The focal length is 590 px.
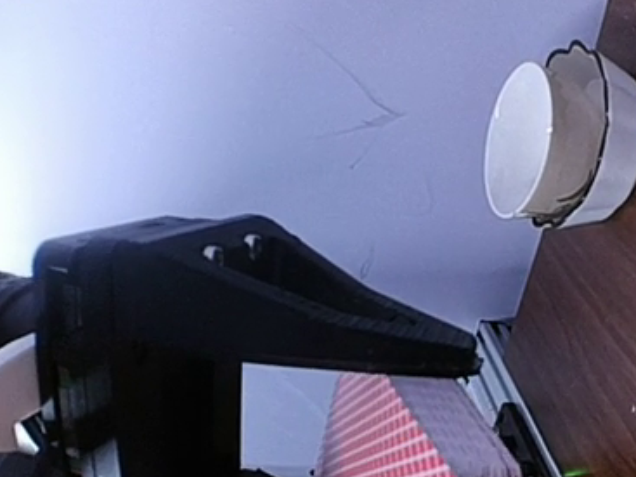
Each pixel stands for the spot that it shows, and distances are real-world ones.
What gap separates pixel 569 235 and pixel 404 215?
6.51 inches

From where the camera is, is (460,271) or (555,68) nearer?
(555,68)

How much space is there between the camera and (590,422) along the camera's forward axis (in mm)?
380

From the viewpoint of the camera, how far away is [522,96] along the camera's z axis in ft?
1.355

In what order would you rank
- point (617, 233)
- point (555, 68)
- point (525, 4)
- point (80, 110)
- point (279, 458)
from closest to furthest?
point (617, 233) < point (555, 68) < point (525, 4) < point (80, 110) < point (279, 458)

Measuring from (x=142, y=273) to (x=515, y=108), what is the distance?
37.1 centimetres

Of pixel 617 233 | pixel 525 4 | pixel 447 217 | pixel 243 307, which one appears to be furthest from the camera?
pixel 447 217

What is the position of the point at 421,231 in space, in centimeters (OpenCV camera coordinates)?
(10.1, -0.7, 56.9)

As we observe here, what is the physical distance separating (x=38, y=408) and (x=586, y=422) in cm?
37.9

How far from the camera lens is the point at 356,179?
0.547 metres

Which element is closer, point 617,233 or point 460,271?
point 617,233

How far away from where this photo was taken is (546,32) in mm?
476

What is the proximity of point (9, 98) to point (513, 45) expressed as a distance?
465 mm

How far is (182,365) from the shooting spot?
15.2 centimetres

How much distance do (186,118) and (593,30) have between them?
375 millimetres

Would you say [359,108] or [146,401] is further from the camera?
[359,108]

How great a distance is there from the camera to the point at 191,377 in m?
0.158

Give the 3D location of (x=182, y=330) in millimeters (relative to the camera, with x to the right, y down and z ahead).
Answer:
(-29, 19, 122)

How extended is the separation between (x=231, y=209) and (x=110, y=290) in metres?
0.435

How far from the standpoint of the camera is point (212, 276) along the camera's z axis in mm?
121

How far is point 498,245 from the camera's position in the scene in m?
0.573

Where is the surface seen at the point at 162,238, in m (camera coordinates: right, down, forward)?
(-0.034, 0.000, 0.127)

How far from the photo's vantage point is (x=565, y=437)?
0.412 m
